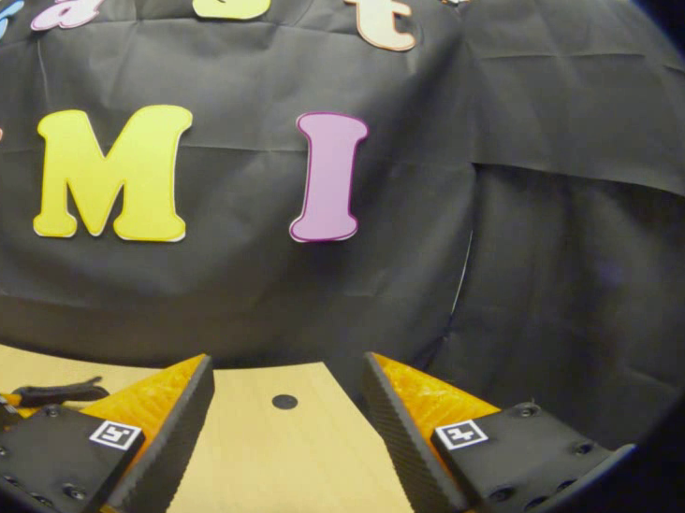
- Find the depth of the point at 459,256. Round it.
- 83 cm
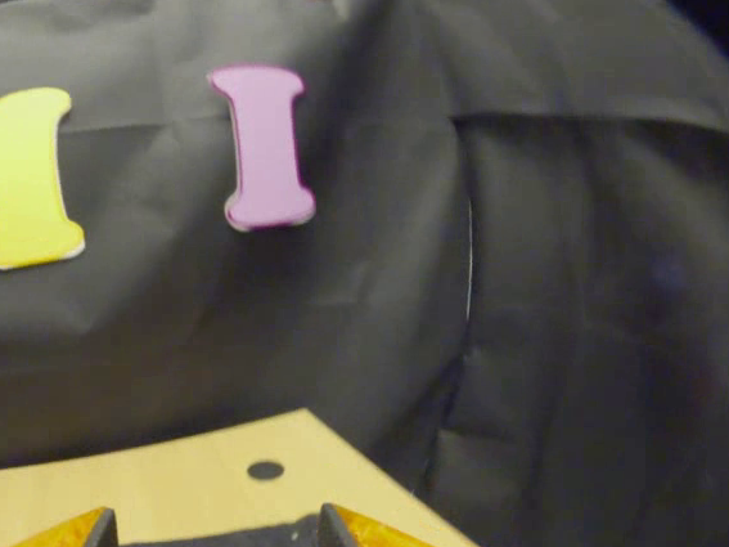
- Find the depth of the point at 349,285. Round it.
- 82 cm
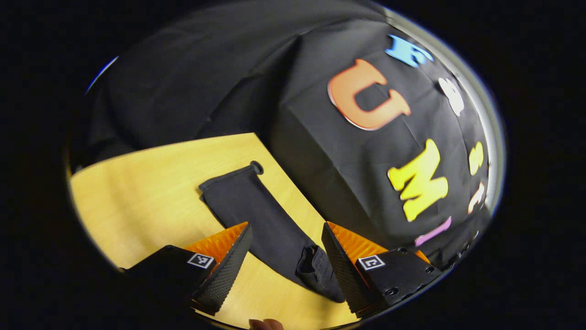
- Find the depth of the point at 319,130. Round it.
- 52 cm
